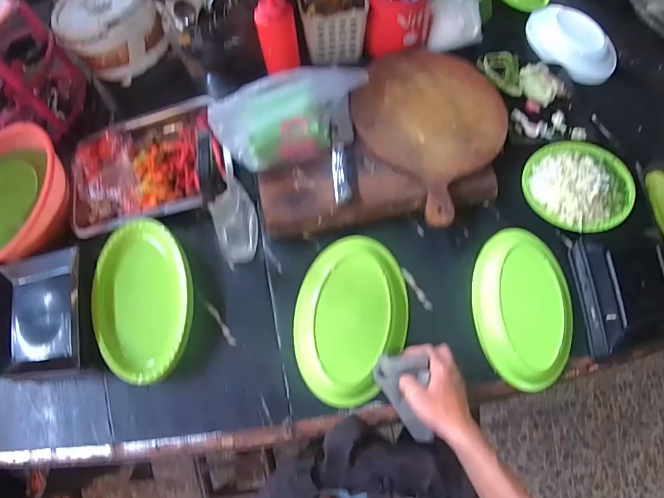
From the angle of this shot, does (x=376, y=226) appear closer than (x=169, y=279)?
No

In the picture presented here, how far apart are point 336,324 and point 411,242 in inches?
7.00

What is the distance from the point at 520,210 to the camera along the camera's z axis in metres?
0.68

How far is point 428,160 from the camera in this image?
653mm

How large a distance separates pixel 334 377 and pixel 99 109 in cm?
69.2

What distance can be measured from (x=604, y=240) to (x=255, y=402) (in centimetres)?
60.2

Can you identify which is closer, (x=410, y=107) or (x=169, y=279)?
(x=169, y=279)

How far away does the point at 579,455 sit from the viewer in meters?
1.27

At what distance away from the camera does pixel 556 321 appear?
1.927ft

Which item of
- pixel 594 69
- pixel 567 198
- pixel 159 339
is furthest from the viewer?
pixel 594 69

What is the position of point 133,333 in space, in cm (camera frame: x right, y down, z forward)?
(-29.3, 11.7, 58.8)

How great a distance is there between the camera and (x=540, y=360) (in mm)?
578

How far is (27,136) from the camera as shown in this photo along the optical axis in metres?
0.59

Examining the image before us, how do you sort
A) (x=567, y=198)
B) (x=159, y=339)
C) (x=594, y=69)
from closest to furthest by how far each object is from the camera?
(x=159, y=339), (x=567, y=198), (x=594, y=69)

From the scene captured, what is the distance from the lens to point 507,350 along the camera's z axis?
1.924 ft

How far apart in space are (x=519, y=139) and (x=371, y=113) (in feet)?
0.88

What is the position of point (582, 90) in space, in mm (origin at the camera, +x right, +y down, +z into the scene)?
(507, -343, 750)

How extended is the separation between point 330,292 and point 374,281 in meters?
0.07

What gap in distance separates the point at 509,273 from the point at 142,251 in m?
0.55

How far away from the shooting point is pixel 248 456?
4.062 feet

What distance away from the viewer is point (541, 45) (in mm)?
771

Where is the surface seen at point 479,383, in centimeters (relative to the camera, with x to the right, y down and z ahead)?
(22.8, 19.9, 62.0)
